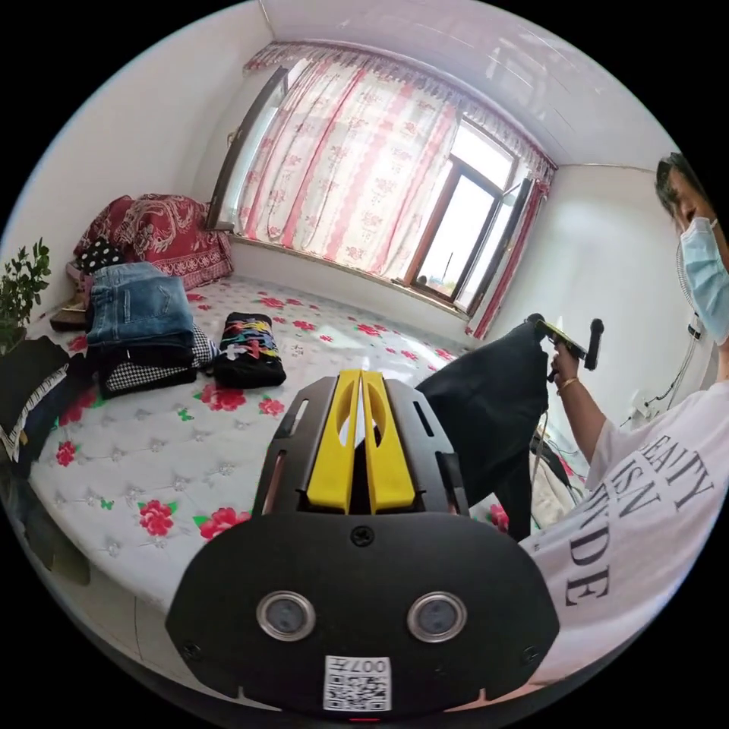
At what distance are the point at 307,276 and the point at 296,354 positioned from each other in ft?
3.758

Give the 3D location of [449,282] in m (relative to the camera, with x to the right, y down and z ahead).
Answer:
(0.981, -1.052, 2.340)

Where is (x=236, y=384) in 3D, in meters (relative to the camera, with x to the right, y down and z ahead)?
(-0.439, 0.050, 0.634)

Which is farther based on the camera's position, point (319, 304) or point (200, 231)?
point (319, 304)

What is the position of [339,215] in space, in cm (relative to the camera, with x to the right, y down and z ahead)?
(-25.6, -137.4, 160.5)

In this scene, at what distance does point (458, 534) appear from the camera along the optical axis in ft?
0.147

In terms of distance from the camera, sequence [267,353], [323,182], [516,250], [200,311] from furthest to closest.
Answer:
[516,250] → [323,182] → [200,311] → [267,353]

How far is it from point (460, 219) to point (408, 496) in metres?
2.730

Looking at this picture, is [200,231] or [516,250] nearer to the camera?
[200,231]

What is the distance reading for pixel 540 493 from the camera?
63.1 cm

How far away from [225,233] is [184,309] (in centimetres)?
150.0

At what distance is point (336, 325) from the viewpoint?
1.568 m

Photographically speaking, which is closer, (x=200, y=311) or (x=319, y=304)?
(x=200, y=311)

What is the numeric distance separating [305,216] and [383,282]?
0.943m

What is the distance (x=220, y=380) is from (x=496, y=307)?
2493 mm

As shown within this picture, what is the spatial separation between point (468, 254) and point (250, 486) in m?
2.804

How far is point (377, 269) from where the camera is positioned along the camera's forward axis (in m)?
1.948

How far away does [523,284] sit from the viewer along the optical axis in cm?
187.1

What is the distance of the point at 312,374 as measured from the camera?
0.912 m

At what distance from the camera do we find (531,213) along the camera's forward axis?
1.469m

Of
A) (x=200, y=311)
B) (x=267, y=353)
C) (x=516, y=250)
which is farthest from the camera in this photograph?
(x=516, y=250)

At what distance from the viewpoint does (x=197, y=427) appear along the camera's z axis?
46.3cm

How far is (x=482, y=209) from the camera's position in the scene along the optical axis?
1.844 m
